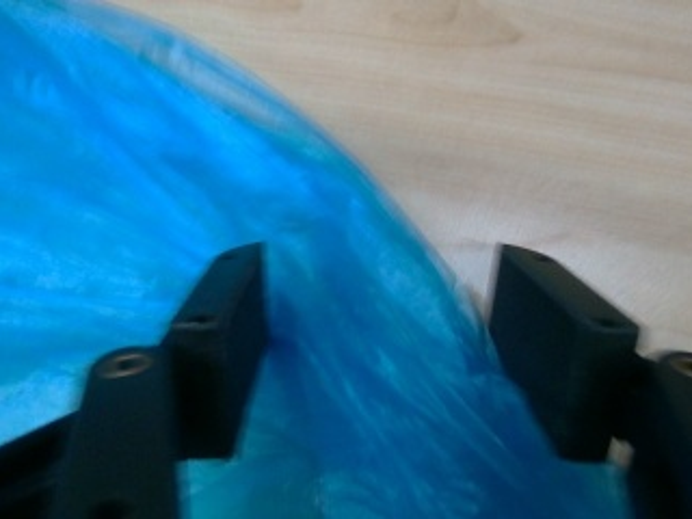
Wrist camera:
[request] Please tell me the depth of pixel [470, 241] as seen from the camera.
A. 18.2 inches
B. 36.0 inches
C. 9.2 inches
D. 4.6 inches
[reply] D
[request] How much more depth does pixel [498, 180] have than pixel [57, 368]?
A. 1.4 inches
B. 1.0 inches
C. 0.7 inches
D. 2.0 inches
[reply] A
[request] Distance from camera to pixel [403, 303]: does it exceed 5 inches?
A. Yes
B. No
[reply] B
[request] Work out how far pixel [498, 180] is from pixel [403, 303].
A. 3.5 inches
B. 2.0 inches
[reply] B
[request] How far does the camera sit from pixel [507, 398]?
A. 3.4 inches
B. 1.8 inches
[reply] A
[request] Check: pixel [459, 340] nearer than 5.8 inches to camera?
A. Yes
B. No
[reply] A
